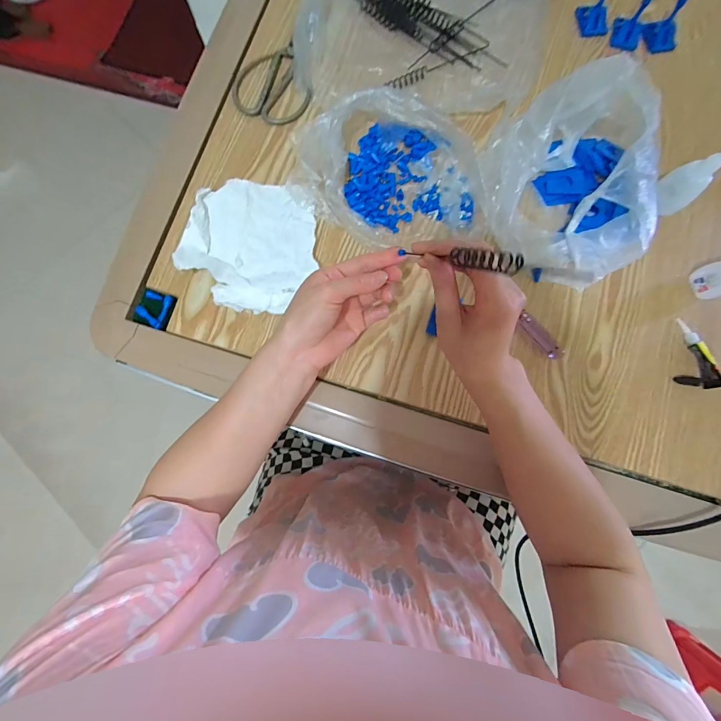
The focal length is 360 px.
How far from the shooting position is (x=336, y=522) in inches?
16.81

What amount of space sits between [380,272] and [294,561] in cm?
25.8

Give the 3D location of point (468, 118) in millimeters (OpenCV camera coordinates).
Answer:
(137, -306, 452)

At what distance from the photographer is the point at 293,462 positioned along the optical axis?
57.0 centimetres

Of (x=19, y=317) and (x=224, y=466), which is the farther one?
(x=19, y=317)

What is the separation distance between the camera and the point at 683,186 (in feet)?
1.269

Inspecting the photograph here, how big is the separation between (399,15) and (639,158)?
0.367m

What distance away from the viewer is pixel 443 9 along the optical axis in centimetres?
47.8

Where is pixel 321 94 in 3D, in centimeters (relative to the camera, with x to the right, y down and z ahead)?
(-5.0, -33.7, 45.2)

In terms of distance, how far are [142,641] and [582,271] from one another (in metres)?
0.486

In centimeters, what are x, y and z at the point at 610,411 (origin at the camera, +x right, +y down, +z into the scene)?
(26.9, 5.5, 38.4)

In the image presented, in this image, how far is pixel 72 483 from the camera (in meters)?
1.101

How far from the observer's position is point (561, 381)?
0.392 metres

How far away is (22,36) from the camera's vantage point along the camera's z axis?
4.762 ft

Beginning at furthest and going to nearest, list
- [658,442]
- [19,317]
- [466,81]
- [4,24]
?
[4,24] → [19,317] → [466,81] → [658,442]

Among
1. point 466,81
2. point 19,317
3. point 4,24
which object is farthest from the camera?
point 4,24

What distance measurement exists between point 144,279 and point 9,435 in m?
1.295

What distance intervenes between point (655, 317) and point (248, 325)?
459mm

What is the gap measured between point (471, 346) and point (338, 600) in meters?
0.218

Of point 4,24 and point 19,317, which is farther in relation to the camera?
point 4,24

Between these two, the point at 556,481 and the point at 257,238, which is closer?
the point at 556,481

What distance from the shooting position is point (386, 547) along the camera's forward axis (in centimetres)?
38.5

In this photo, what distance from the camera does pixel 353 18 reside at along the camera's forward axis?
1.565ft
